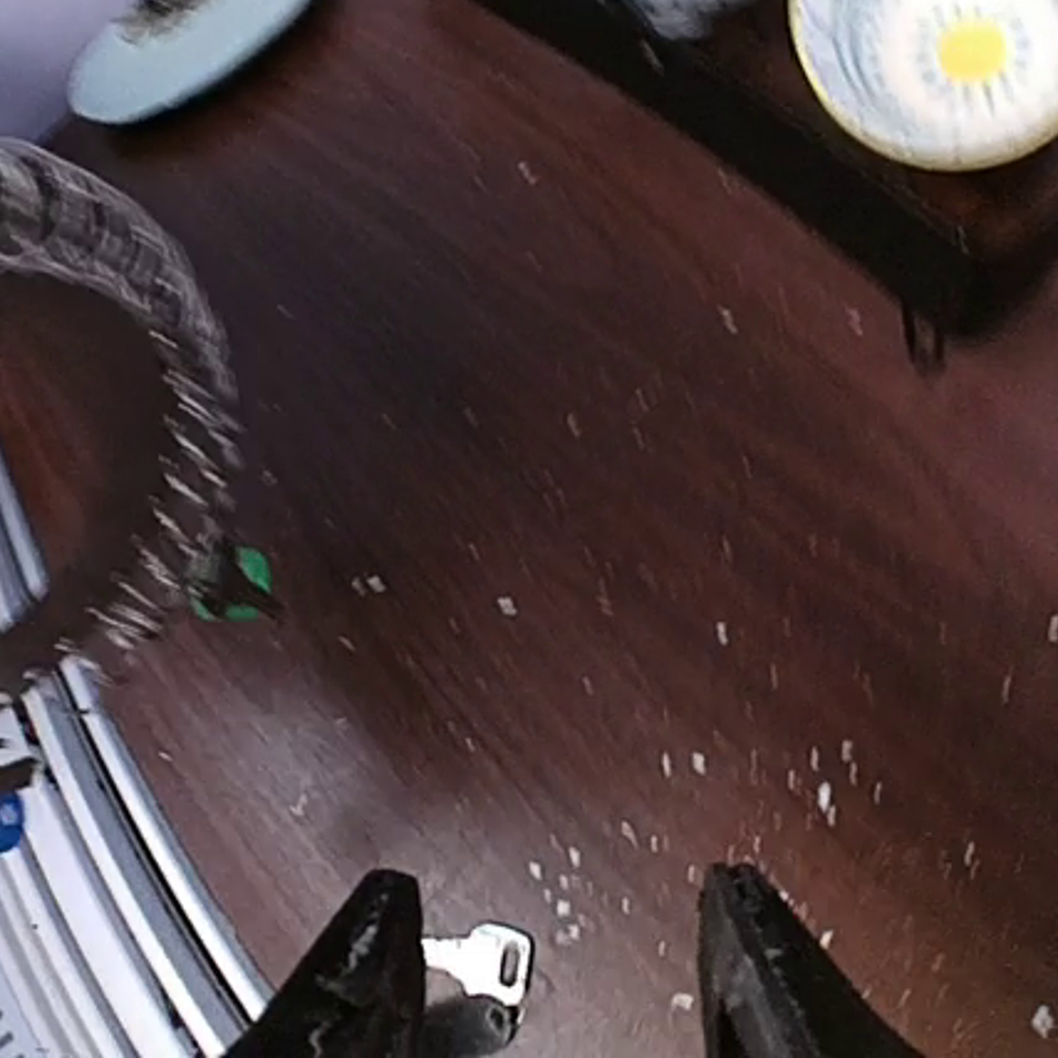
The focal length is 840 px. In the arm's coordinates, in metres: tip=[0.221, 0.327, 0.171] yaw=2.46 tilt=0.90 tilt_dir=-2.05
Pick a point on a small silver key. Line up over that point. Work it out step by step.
Small silver key: at (489, 960)
Where the gripper would land: (689, 869)
Offset right in the image ≈ -0.063 m
Offset up in the image ≈ -0.029 m
Image right, in the arm's axes = (cos(yaw), sin(yaw)) = (cos(2.46), sin(2.46)) = (-0.777, 0.630)
Image up, in the arm's axes = (-sin(yaw), cos(yaw)) = (-0.630, -0.777)
Move = offset right * image right + offset up * image up = -0.063 * (-0.777, 0.630) + (-0.029) * (-0.630, -0.777) = (0.067, -0.017) m
New position = tip + move = (0.221, 0.327) + (0.067, -0.017) = (0.288, 0.310) m
Length of the move = sqrt(0.067^2 + (-0.017)^2) = 0.069 m
Lined up before moving (within 0.02 m)? 0.069 >= 0.02, so no
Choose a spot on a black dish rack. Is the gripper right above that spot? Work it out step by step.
Black dish rack: at (962, 246)
Where the gripper would land: (689, 869)
Offset right in the image ≈ 0.098 m
Offset up in the image ≈ 0.153 m
Image right, in the arm's axes = (cos(yaw), sin(yaw)) = (cos(2.46), sin(2.46)) = (-0.777, 0.630)
Image up, in the arm's axes = (-sin(yaw), cos(yaw)) = (-0.630, -0.777)
Move = offset right * image right + offset up * image up = 0.098 * (-0.777, 0.630) + 0.153 * (-0.630, -0.777) = (-0.173, -0.057) m
New position = tip + move = (0.221, 0.327) + (-0.173, -0.057) = (0.048, 0.270) m
Length of the move = sqrt((-0.173)^2 + (-0.057)^2) = 0.182 m
Lined up (within 0.02 m)? 0.182 >= 0.02, so no
